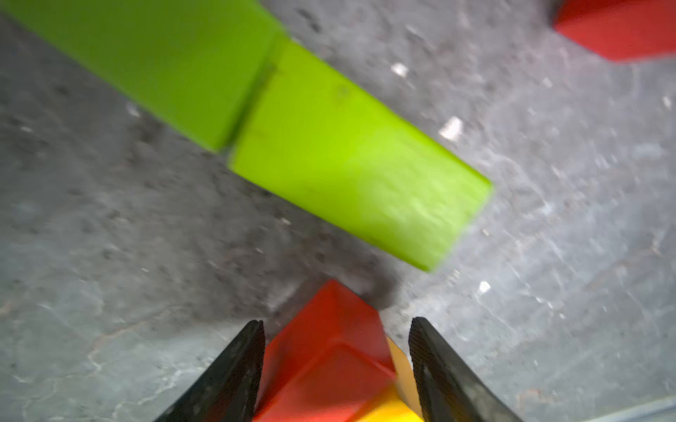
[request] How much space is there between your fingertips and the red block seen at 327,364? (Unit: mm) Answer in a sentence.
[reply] From the fingertips, the distance to the red block seen at 327,364 comes to 20 mm.
